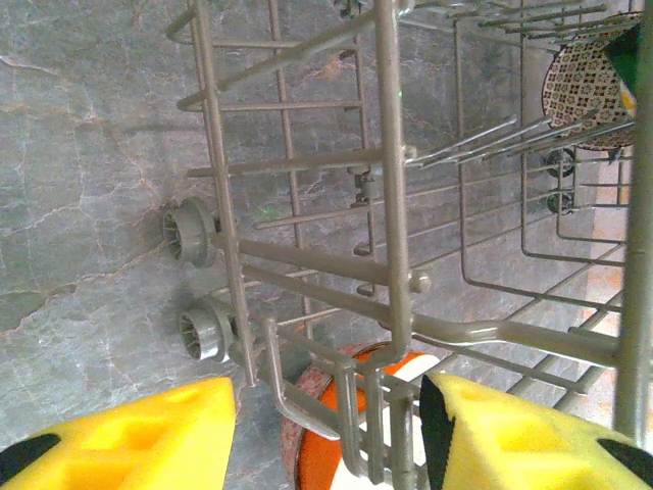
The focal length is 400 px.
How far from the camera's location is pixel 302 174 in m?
0.265

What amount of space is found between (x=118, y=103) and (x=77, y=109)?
1.9 centimetres

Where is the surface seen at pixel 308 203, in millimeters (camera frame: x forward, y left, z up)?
(270, 9, 28)

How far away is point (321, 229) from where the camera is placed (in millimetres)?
279

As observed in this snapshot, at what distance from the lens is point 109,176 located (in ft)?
0.632

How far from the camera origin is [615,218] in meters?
0.660

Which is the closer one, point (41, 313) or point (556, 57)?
point (41, 313)

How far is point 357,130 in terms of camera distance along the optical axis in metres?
0.293

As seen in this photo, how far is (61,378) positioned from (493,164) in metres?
0.407

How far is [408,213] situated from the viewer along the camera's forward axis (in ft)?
1.104

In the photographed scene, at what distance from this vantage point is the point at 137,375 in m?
0.208

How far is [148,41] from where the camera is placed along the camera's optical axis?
19.8cm

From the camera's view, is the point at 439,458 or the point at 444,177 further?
the point at 444,177

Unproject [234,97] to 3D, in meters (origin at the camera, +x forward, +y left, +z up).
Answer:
(0.230, 0.050, 0.085)

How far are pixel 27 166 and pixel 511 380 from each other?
0.521 m

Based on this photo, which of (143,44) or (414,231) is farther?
(414,231)

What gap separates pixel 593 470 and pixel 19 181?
21.2 centimetres
